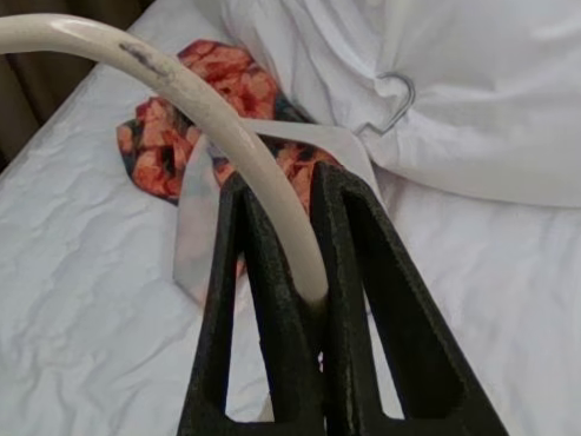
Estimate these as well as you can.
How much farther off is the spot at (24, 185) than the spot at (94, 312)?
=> by 0.173m
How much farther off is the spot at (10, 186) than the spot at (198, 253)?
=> by 0.154m
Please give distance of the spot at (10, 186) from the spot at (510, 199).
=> Estimated: 0.723m.
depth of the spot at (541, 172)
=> About 0.939m from the camera.
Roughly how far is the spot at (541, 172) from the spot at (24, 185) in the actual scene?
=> That's roughly 0.737m.
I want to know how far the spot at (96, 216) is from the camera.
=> That's 1.071m.
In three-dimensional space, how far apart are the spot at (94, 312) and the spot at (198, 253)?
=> Estimated: 0.153m.
